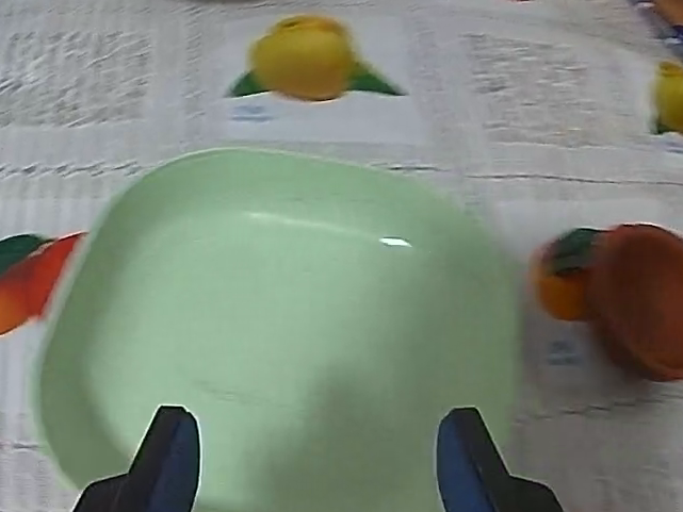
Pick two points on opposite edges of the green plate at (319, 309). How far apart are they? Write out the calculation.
Actual span ≈ 15.0 cm
Edge pixels: (51, 312), (511, 408)
Span in the image = √((511 - 51)² + (408 - 312)²) = 470 px
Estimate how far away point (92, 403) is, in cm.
20.1
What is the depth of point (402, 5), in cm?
36.4
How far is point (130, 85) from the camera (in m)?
0.296
